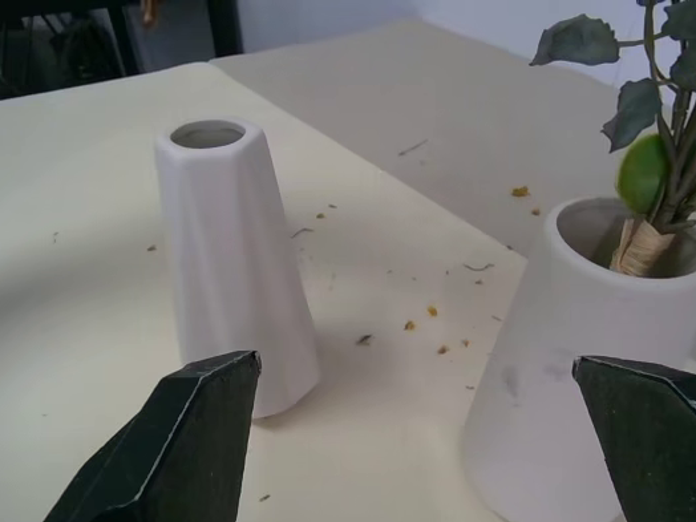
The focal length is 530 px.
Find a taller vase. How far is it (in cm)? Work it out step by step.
Location: (241, 299)
Endpoints: (173, 277), (295, 260)
Size in pixels = √((295 - 173)² + (277 - 260)²) = 123 px
Real size ≈ 5.7 cm
Depth = focal length × real size / size in pixels = 530 × 5.7 / 123 = 24.6 cm
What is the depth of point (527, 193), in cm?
48.7
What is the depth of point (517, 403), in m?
0.206
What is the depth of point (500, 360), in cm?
21.6
